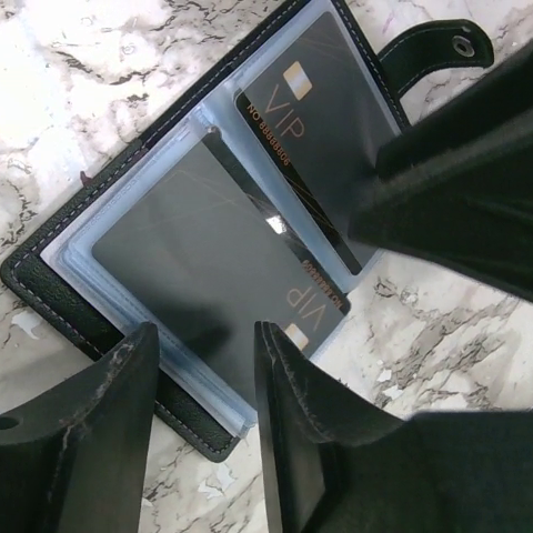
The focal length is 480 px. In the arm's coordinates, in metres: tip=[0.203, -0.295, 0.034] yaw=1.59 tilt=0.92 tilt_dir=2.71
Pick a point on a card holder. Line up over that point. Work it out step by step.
Card holder: at (81, 321)
Spot straight below the gripper: (189, 326)
Gap right in the picture ≈ -0.035 m
Gap up in the picture ≈ 0.004 m
Picture right, in the arm's axes = (cos(yaw), sin(yaw)) = (cos(1.59), sin(1.59)) = (-0.019, 1.000)
Picture up, in the arm's axes = (-sin(yaw), cos(yaw)) = (-1.000, -0.019)
Move = gap right × picture right + gap up × picture up = -0.035 × (-0.019, 1.000) + 0.004 × (-1.000, -0.019) = (-0.003, -0.035) m
Target = tip + move = (0.203, -0.295) + (-0.003, -0.035) = (0.200, -0.330) m
Distance to move = √((-0.003)² + (-0.035)²) = 0.035 m
Lined up to begin with (within 0.02 m)? 0.035 ≥ 0.02, so no
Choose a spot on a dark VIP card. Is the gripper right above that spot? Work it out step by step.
Dark VIP card: at (308, 104)
Spot straight below the gripper: (189, 326)
Gap right in the picture ≈ 0.046 m
Gap up in the picture ≈ 0.077 m
Picture right, in the arm's axes = (cos(yaw), sin(yaw)) = (cos(1.59), sin(1.59)) = (-0.019, 1.000)
Picture up, in the arm's axes = (-sin(yaw), cos(yaw)) = (-1.000, -0.019)
Move = gap right × picture right + gap up × picture up = 0.046 × (-0.019, 1.000) + 0.077 × (-1.000, -0.019) = (-0.078, 0.045) m
Target = tip + move = (0.203, -0.295) + (-0.078, 0.045) = (0.125, -0.250) m
Distance to move = √((-0.078)² + 0.045²) = 0.090 m
Lined up (within 0.02 m)? 0.090 ≥ 0.02, so no
